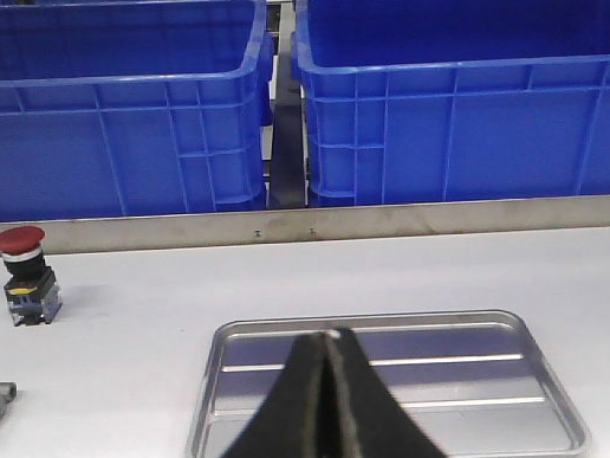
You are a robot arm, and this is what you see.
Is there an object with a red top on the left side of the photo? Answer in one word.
Yes
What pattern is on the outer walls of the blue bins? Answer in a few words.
A fine grid pattern
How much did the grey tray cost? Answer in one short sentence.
The photo can't tell me what the grey tray cost.
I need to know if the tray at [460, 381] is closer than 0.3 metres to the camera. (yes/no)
no
